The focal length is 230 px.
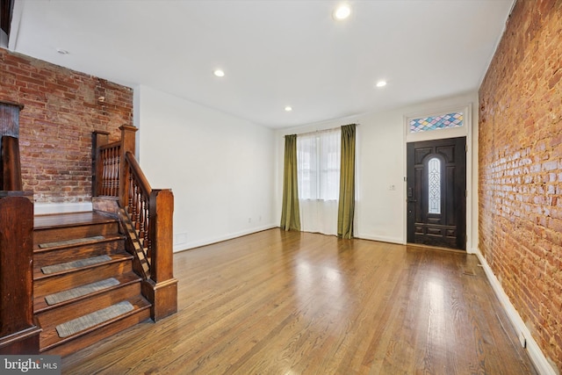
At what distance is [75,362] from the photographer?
153 cm

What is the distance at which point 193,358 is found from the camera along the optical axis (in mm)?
1581

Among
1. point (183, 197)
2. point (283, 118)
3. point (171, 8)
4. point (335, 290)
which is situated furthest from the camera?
point (283, 118)

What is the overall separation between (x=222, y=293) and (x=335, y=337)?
129 centimetres

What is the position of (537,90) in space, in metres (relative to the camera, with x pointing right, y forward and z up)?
(1.84, 1.63, 0.70)

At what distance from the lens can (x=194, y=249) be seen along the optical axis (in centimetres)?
424

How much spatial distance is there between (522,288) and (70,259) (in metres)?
3.89

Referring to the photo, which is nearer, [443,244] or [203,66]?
[203,66]

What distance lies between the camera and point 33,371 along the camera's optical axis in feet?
4.45

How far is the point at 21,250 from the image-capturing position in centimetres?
137

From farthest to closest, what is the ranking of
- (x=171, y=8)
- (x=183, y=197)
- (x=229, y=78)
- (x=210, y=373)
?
1. (x=183, y=197)
2. (x=229, y=78)
3. (x=171, y=8)
4. (x=210, y=373)

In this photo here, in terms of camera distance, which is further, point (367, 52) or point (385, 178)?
point (385, 178)

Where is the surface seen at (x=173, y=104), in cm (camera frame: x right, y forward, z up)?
(-191, 405, 147)

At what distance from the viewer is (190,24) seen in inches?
88.9

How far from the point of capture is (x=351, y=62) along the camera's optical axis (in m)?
2.93

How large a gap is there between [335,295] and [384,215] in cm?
284

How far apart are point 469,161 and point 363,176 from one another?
1810 millimetres

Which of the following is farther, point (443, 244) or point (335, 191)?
point (335, 191)

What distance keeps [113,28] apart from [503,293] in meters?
4.76

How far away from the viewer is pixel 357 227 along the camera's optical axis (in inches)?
201

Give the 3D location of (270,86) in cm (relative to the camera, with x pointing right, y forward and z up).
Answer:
(-18, 367, 163)

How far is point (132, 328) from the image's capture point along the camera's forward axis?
6.20 ft

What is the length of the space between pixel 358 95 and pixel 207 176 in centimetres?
326
